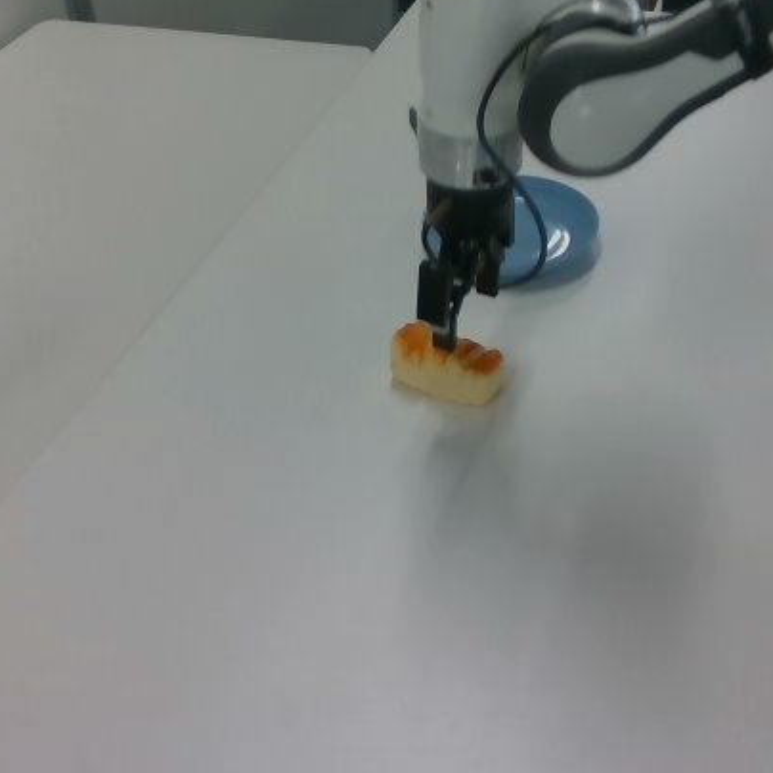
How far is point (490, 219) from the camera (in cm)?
97.8
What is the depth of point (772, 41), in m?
0.784
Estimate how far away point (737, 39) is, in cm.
78.2
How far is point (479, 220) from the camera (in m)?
0.976
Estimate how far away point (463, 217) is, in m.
0.974
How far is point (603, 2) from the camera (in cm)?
87.0
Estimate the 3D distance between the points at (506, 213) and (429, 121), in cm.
11.2
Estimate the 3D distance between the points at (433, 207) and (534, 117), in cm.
17.8
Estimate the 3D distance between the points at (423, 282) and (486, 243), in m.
0.081
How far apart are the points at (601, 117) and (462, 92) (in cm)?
13.4
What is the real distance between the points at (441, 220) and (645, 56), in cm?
25.1
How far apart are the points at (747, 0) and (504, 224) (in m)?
0.288
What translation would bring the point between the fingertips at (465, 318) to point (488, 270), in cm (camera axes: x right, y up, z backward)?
2.3, 4.5, -1.0
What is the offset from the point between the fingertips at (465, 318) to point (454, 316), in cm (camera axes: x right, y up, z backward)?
-1.7, 0.2, 6.7
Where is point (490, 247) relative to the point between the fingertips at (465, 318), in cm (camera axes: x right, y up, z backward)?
1.8, 6.3, 4.5
